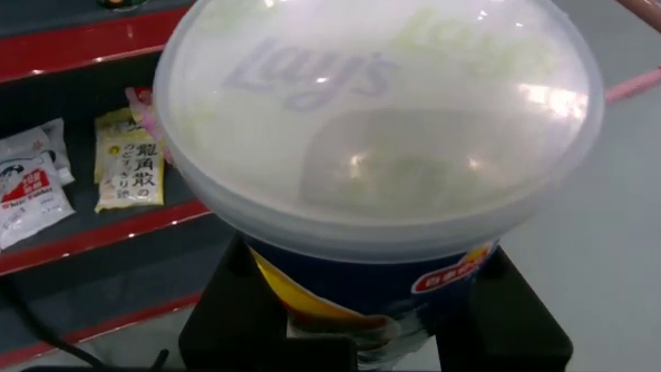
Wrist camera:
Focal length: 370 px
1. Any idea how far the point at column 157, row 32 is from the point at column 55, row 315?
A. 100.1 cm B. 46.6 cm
A.
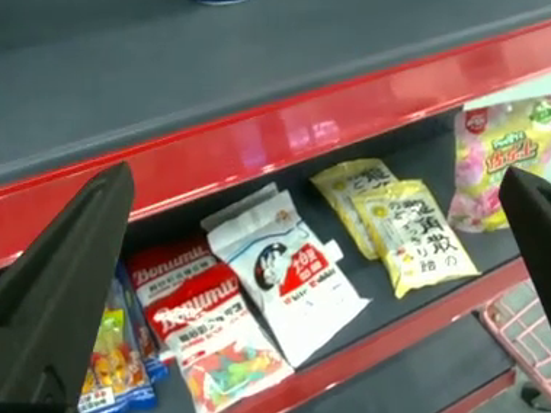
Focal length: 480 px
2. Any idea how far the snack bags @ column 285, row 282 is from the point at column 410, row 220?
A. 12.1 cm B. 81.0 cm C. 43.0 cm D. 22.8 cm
D.
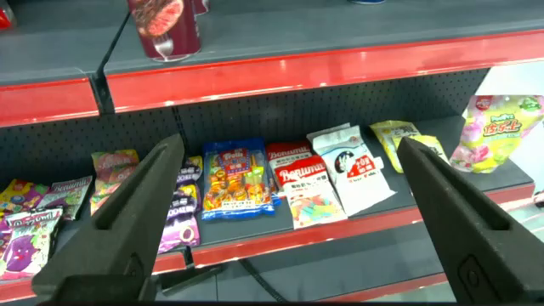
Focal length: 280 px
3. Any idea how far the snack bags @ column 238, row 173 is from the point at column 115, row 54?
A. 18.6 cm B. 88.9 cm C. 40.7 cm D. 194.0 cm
C.
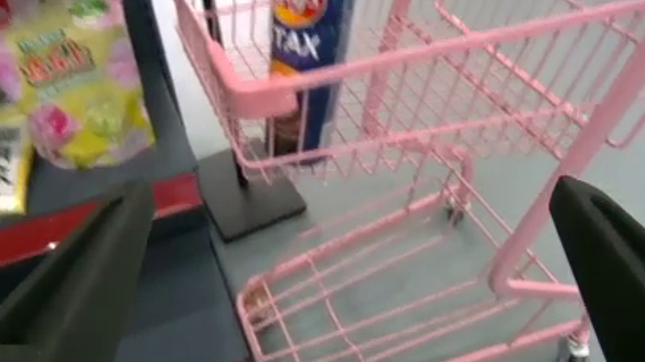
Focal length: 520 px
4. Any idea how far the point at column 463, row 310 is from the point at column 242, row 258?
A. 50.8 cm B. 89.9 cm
A.
